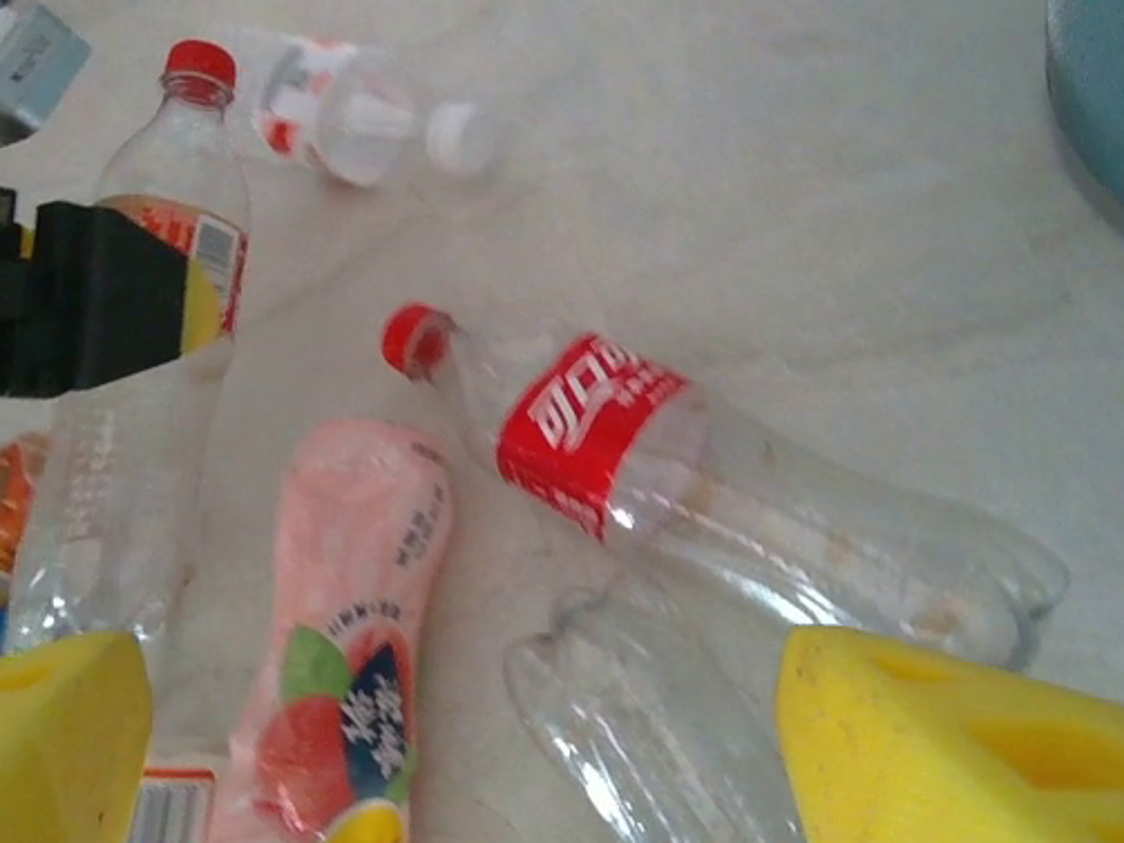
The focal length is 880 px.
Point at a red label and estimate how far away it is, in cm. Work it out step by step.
Position in the image: (573, 428)
Edge pixels: (544, 499), (625, 349)
Size in the image = √((625 − 544)² + (499 − 349)²) = 170 px
Actual size ≈ 6.0 cm
Depth = focal length × actual size ÷ size in the image = 880 × 6.0 ÷ 170 = 31.1 cm
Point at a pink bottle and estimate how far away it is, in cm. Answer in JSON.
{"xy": [313, 785], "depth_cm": 27.6}
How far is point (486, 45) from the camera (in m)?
0.477
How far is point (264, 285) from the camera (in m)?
0.477
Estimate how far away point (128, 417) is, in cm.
33.7
